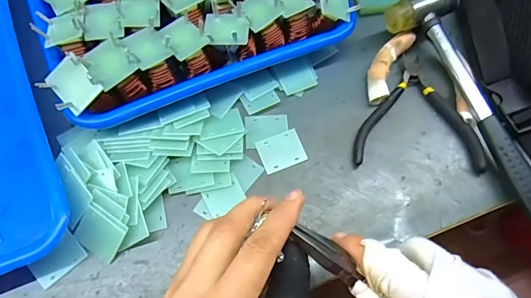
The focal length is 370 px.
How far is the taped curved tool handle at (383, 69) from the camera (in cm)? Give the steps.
Opposite edges: (404, 33), (369, 104)
Actual span parallel to the image plane ≈ 6.9 cm
Apparent span = √((404 - 369)² + (104 - 33)²) = 79 px
Distance = focal length × actual span / apparent span = 370 × 6.9 / 79 = 32.3 cm
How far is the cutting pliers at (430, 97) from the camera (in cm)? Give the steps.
Opposite edges: (352, 156), (486, 157)
Actual span parallel to the image plane ≈ 11.3 cm
Apparent span = √((486 - 352)² + (157 - 156)²) = 134 px
Distance = focal length × actual span / apparent span = 370 × 11.3 / 134 = 31.2 cm
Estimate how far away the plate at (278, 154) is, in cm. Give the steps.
Opposite edges: (260, 159), (301, 143)
Actual span parallel to the image plane ≈ 3.5 cm
Apparent span = √((301 - 260)² + (159 - 143)²) = 44 px
Distance = focal length × actual span / apparent span = 370 × 3.5 / 44 = 29.4 cm
